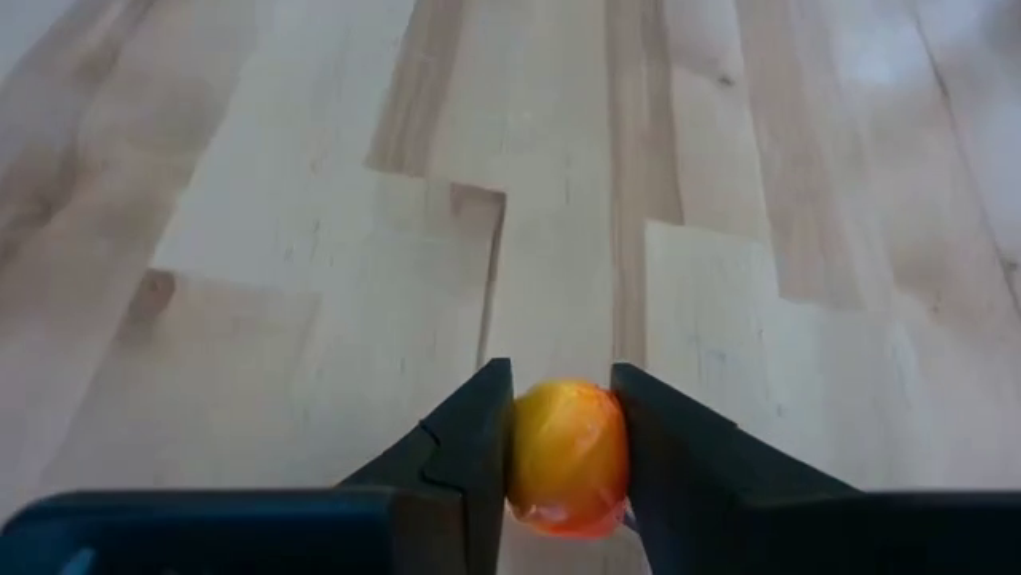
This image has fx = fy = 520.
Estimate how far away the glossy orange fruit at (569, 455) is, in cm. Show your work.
True size ≈ 2.7 cm
Endpoints: (564, 535), (575, 381)
Size in pixels = √((575 − 564)² + (535 − 381)²) = 154 px
Distance = focal length × true size ÷ size in pixels = 520 × 2.7 ÷ 154 = 9.1 cm
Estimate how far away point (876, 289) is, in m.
0.166
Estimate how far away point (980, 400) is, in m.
0.154
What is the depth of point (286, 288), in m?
0.132
